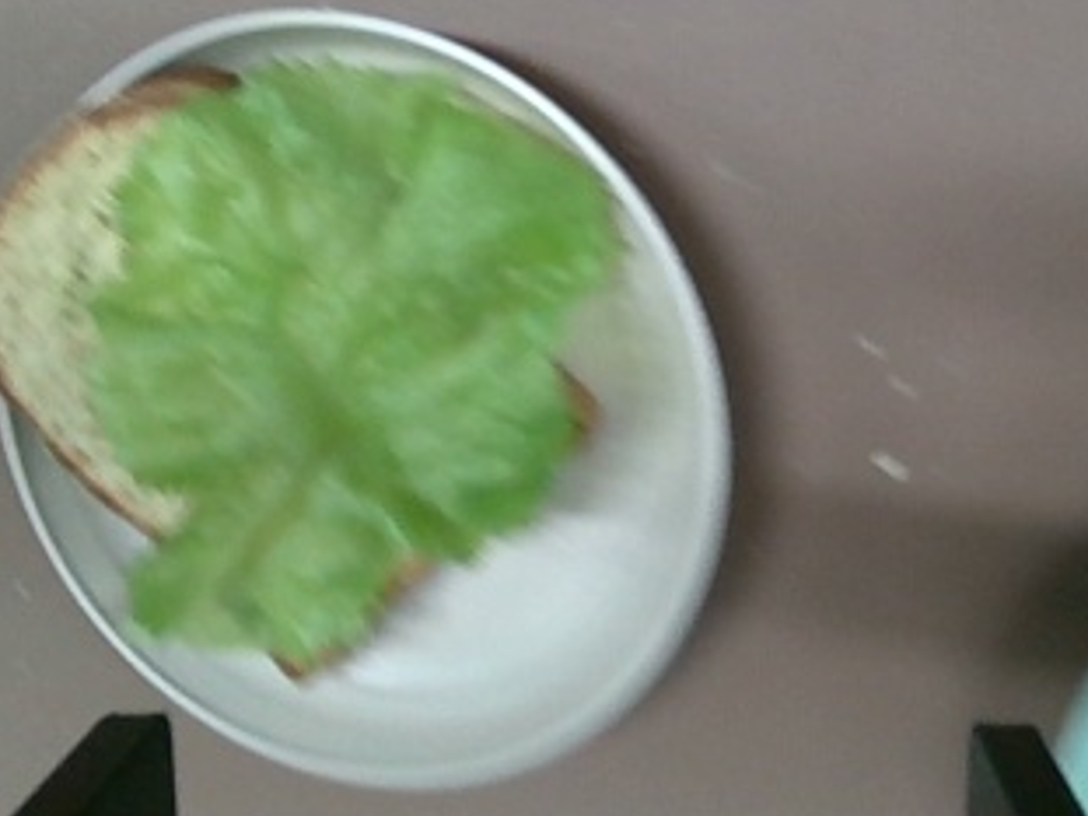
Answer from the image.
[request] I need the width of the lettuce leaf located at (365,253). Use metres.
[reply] 0.121 metres
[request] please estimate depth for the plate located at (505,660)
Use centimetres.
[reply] 35.6 centimetres
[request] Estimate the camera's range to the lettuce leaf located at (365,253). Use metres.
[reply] 0.310 metres
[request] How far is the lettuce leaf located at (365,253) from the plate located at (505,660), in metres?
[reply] 0.119 metres
